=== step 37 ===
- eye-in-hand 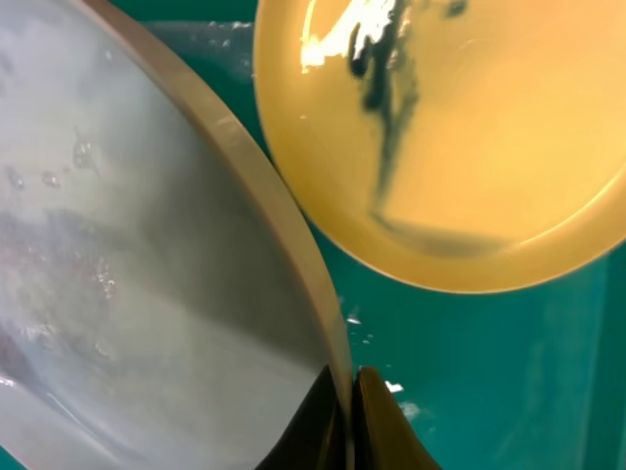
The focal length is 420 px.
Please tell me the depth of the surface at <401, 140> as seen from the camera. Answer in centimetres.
approx. 18.2 cm

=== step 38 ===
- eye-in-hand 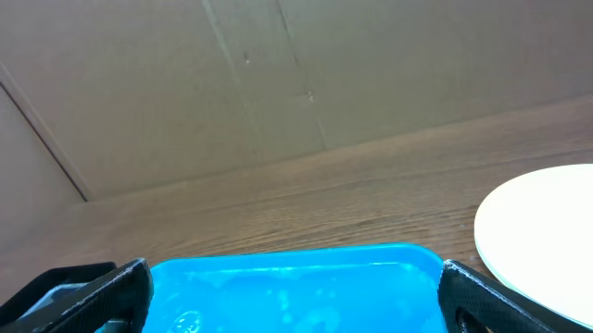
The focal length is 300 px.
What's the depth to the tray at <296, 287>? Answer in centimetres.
approx. 33.4 cm

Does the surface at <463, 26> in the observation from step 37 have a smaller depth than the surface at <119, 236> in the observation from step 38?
yes

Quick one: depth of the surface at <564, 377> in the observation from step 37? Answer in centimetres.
approx. 21.2 cm

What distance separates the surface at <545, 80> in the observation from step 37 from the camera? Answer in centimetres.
approx. 17.1 cm

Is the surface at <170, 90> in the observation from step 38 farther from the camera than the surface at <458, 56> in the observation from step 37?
yes

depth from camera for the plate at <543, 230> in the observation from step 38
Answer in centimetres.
approx. 28.3 cm

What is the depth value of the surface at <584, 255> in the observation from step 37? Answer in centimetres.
approx. 17.8 cm

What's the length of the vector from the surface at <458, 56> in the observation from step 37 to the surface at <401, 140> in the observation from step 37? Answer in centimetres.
approx. 4.1 cm

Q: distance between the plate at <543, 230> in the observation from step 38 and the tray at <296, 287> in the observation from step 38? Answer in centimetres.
approx. 25.1 cm

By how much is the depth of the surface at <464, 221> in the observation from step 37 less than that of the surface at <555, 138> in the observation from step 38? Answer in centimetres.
21.9 cm

